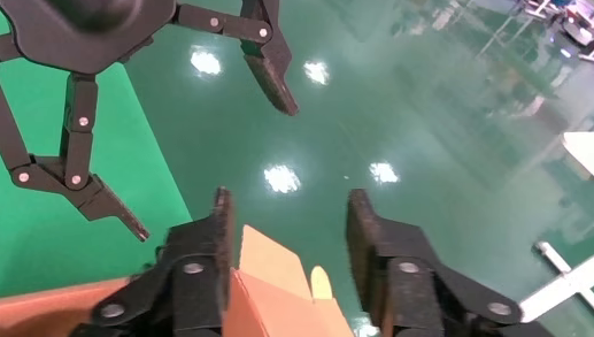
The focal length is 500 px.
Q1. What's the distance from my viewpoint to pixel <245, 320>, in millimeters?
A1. Around 374 mm.

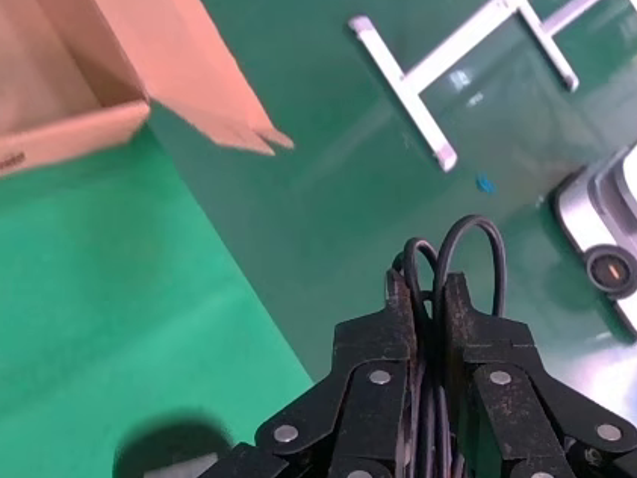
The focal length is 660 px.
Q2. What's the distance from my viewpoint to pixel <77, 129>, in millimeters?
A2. Around 403 mm.

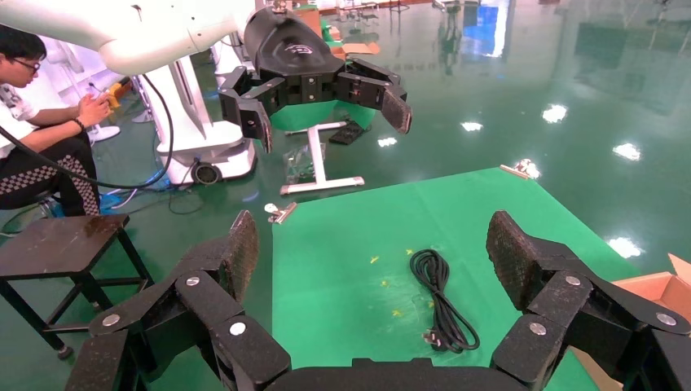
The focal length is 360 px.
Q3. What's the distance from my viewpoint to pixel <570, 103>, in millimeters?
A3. Around 2737 mm.

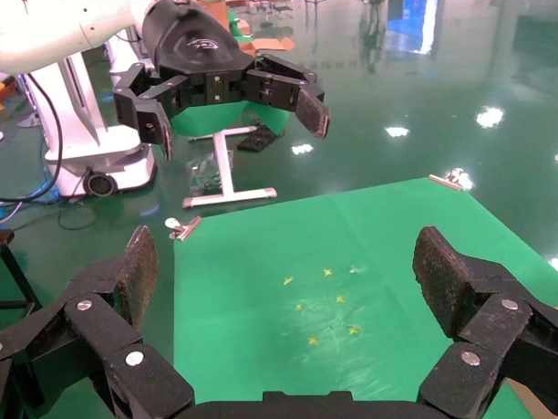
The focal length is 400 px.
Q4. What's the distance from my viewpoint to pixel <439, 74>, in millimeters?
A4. Around 3461 mm.

